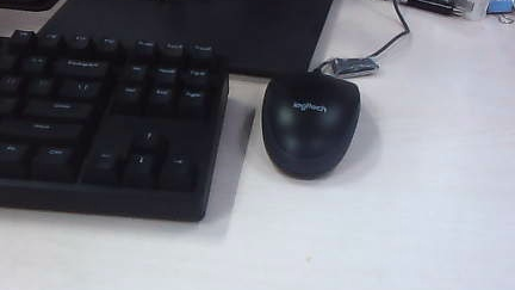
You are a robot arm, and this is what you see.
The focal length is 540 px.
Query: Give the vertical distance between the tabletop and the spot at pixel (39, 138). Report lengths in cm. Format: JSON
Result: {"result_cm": 3.3}
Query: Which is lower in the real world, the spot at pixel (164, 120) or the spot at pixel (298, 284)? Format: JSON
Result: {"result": "spot at pixel (298, 284)"}
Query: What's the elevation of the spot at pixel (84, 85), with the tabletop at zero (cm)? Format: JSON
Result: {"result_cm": 3.8}
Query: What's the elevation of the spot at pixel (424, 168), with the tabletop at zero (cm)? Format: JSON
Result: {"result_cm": 0.0}
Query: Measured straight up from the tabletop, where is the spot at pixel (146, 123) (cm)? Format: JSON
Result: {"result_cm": 2.9}
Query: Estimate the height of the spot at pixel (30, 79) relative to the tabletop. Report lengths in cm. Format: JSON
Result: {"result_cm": 3.7}
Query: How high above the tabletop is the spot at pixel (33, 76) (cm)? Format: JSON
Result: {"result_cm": 3.8}
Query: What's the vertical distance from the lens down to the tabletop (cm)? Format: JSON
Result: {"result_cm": 21.1}
